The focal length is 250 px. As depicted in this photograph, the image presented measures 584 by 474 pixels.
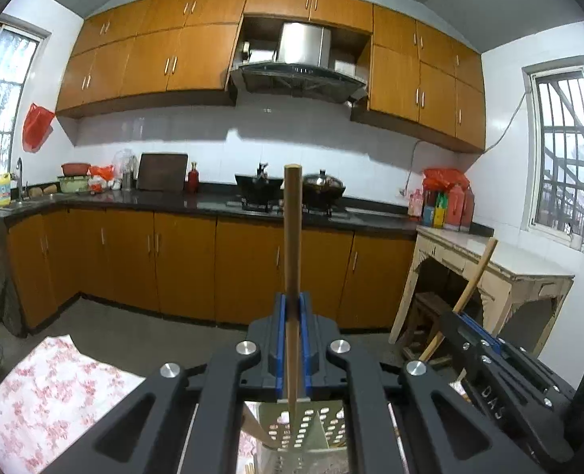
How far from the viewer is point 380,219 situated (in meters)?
1.559

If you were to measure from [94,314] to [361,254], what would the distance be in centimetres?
181.0

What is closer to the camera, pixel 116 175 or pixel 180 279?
pixel 180 279

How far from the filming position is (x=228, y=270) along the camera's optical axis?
1342 mm

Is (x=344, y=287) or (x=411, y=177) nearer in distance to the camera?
(x=344, y=287)

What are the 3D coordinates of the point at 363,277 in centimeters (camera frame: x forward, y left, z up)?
(141.4, -42.4, -24.2)

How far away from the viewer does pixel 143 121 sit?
1589 millimetres

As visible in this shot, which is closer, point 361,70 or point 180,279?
point 180,279

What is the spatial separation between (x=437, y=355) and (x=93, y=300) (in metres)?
2.417

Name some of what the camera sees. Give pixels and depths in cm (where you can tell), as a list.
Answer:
- wooden chopstick [293, 251]
- pale green perforated utensil holder [301, 439]: 20.7 cm

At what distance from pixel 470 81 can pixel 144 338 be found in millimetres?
3011

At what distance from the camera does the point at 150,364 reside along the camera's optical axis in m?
0.996

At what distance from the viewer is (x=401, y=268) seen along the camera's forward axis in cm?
141.3

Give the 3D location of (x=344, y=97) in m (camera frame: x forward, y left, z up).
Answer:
(1.542, -0.378, 1.002)

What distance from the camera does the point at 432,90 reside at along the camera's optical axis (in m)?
1.332

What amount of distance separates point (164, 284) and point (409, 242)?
1511mm

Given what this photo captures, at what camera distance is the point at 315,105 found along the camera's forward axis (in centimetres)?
167.8

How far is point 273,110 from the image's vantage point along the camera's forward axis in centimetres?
166.7
